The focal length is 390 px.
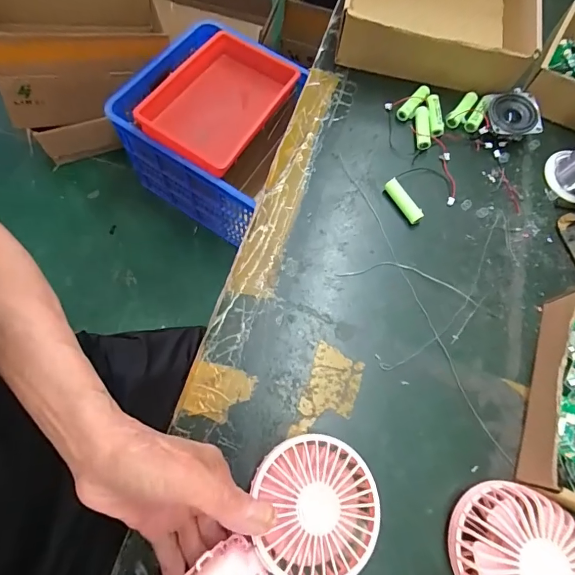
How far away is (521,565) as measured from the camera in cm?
27.6

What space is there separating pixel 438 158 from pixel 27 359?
41.9cm

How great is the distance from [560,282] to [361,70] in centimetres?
31.2

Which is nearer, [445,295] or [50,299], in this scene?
[50,299]

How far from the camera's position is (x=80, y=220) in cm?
115.9

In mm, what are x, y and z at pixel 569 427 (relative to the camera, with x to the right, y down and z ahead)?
(210, 103, 308)

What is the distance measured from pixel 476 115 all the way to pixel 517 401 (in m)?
0.296

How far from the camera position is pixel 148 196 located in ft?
3.886

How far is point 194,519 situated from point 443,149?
41.4 cm

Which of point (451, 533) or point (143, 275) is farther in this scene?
point (143, 275)

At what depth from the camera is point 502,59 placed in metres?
0.395

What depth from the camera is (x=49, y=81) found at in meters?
0.913

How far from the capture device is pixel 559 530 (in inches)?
11.23

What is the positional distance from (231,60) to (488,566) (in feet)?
3.577

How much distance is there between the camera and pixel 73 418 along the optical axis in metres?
0.261

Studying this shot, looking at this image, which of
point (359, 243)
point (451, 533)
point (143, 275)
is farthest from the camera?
point (143, 275)

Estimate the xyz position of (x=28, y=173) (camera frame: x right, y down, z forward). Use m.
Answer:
(-0.767, -0.339, 1.112)

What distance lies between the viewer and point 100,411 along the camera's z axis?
0.867ft

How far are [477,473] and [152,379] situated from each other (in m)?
0.367

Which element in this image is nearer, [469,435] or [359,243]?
[469,435]

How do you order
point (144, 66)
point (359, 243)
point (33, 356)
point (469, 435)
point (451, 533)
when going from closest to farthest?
point (33, 356) → point (451, 533) → point (469, 435) → point (359, 243) → point (144, 66)

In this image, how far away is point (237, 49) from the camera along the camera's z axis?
3.176 ft

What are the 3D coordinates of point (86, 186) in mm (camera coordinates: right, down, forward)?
(-607, -305, 1142)
